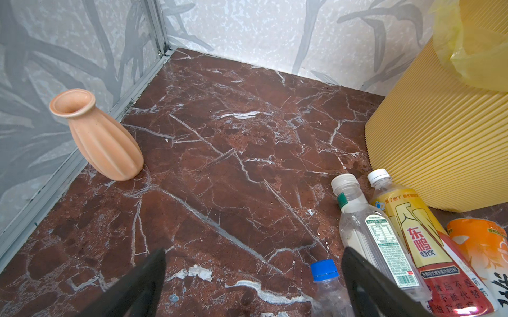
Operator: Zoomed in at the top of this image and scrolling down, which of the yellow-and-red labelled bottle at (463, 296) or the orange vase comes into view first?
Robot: The orange vase
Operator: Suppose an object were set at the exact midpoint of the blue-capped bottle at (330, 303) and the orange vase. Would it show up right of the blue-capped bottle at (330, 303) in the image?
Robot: No
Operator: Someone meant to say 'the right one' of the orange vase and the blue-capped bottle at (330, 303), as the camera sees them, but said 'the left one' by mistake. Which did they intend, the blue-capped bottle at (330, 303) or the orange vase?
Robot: The blue-capped bottle
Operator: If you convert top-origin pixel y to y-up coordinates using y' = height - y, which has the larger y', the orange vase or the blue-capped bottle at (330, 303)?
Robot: The orange vase
